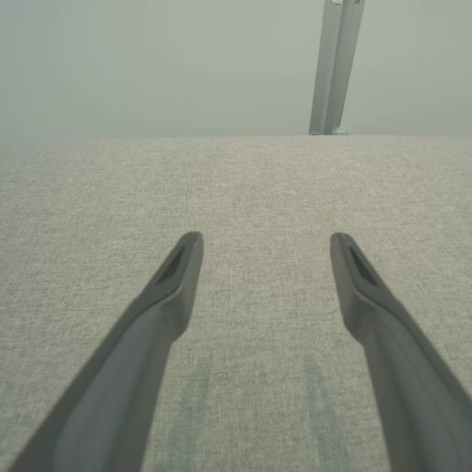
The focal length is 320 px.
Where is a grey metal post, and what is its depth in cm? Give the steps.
Pixel: (334, 66)
Edges: (316, 65), (351, 69)
Span in the image = sqrt((351 - 316)^2 + (69 - 65)^2) = 35 px
Real span: about 6.8 cm
Distance = focal length * real span / span in the image = 320 * 6.8 / 35 = 62.2 cm
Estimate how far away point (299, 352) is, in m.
0.145
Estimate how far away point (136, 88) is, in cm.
57.2
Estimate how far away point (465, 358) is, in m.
0.143
